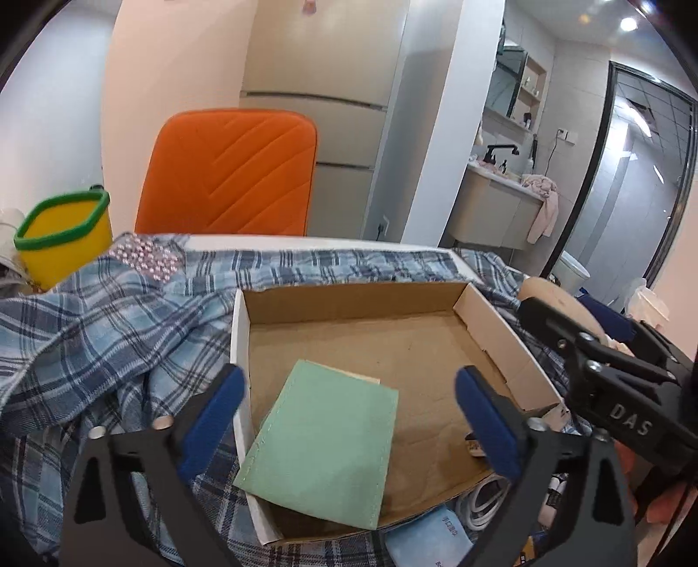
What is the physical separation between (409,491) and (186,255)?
328 millimetres

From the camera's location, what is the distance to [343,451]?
0.415ft

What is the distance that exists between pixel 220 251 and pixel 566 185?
2.070 meters

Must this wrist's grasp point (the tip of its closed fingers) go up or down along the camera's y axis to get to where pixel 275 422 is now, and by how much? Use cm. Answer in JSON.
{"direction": "down", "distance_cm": 3.7}

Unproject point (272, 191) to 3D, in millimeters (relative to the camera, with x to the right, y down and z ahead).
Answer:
(-111, -149, 369)

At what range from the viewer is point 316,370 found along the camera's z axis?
16.2 centimetres

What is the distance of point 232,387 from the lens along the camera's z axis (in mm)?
93

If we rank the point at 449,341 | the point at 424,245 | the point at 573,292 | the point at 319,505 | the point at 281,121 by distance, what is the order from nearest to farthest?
the point at 319,505 < the point at 449,341 < the point at 281,121 < the point at 424,245 < the point at 573,292

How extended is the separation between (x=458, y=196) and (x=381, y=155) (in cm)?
50.2

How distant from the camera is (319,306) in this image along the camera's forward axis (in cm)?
23.7

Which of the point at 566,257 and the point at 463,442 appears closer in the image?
the point at 463,442

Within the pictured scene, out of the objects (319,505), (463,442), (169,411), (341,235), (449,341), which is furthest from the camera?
(341,235)

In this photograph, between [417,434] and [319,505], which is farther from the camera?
[417,434]

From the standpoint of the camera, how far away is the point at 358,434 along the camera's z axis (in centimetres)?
13.7

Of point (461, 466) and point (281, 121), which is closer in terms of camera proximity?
point (461, 466)

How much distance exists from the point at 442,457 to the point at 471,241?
1.457m

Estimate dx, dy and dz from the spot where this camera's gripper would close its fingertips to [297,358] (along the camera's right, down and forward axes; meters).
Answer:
(-0.041, 0.020, 0.080)

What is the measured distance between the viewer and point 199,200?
394 mm

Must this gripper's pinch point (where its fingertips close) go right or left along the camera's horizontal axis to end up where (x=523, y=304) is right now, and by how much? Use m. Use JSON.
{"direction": "right", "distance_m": 0.098}

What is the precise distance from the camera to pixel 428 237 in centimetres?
130.8

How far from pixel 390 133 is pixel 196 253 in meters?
1.390

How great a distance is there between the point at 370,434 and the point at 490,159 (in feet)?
6.175

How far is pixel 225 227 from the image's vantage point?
0.406 m

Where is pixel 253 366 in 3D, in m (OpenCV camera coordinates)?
(-0.073, 0.058, 0.194)

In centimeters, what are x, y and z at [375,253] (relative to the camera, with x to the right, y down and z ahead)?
(4.0, -5.3, 37.5)

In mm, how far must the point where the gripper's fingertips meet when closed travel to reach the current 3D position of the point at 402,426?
92

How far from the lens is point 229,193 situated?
0.385m
